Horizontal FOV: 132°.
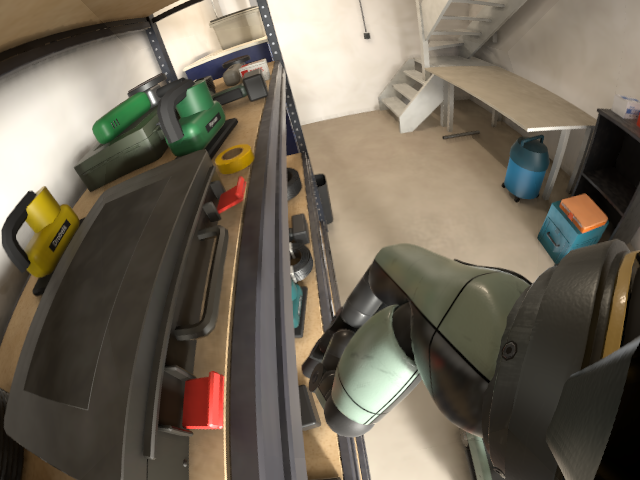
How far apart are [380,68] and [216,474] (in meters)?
3.870

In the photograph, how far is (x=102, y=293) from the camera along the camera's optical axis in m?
0.177

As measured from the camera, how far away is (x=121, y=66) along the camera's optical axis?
77.8 centimetres

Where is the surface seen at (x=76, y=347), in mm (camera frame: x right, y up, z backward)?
(-186, -82, -142)

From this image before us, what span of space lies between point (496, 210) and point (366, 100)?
2373 millimetres

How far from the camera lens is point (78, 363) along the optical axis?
13.2cm

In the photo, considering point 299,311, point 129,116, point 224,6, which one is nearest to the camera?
point 129,116

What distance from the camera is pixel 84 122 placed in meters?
0.606

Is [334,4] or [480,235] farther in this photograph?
[334,4]

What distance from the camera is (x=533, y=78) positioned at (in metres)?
1.956

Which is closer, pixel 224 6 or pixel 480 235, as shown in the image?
pixel 480 235

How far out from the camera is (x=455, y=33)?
88.10 inches

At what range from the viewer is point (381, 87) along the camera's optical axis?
325.8 centimetres

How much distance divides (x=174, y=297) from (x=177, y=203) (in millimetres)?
101

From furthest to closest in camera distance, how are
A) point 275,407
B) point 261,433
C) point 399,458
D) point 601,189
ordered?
point 601,189 > point 399,458 > point 275,407 > point 261,433

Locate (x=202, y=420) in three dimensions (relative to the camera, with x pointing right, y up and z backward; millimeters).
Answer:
(-73, -111, -136)

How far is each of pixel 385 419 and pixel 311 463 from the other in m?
0.738

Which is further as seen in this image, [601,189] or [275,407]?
[601,189]

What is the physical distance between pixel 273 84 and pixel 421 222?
1.507 meters

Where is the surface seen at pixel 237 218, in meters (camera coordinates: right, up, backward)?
(-0.095, 0.025, -0.310)

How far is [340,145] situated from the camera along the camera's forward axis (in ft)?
9.638

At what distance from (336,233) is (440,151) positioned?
1.464 meters

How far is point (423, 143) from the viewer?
2.672 meters
